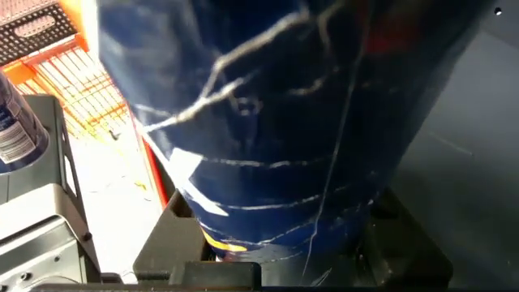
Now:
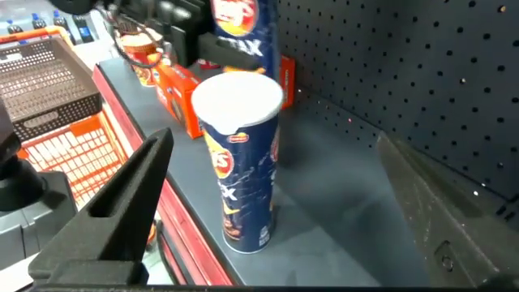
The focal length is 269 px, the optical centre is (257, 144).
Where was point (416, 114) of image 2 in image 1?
out of view
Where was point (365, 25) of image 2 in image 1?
out of view
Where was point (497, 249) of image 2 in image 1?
on the gripper
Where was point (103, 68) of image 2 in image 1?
out of view
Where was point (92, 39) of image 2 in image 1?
out of view
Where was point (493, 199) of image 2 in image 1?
out of view
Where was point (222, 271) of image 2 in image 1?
out of view
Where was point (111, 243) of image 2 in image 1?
on the gripper
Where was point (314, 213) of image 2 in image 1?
[427, 221]
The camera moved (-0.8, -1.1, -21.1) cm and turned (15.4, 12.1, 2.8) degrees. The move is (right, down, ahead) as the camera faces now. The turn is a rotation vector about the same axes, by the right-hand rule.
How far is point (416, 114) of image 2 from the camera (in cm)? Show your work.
Same point in image 1: out of view, so can't triangulate
Estimated depth ≈ 36.2 cm
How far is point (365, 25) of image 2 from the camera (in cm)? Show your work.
Same point in image 1: out of view, so can't triangulate
Estimated depth ≈ 36.6 cm
